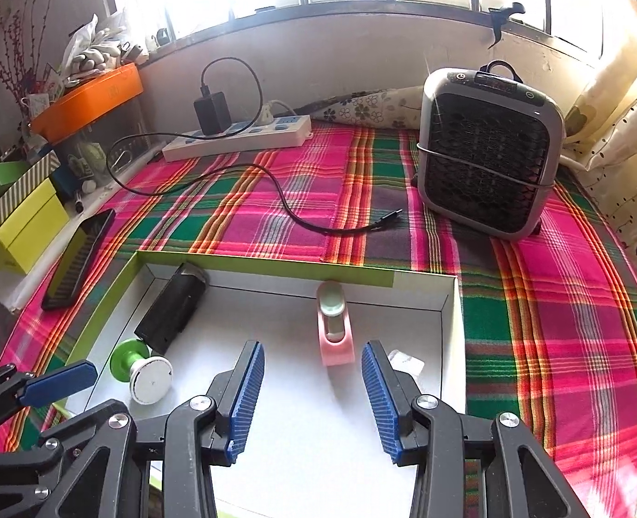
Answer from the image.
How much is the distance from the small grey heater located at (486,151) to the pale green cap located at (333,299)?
6.2 inches

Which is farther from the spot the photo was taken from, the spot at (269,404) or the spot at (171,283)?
The spot at (171,283)

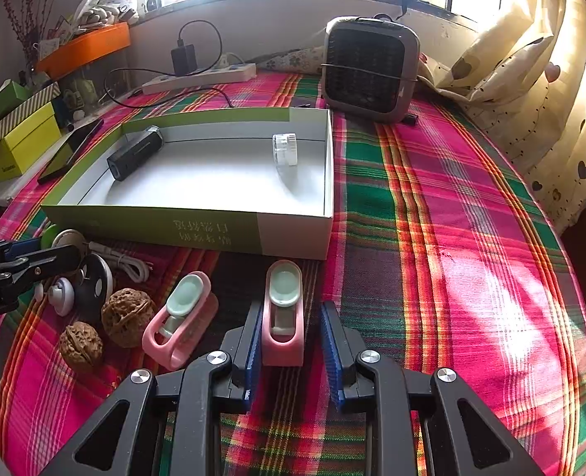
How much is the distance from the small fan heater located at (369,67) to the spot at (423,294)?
9.9 inches

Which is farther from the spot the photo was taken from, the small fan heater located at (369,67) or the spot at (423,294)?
The small fan heater located at (369,67)

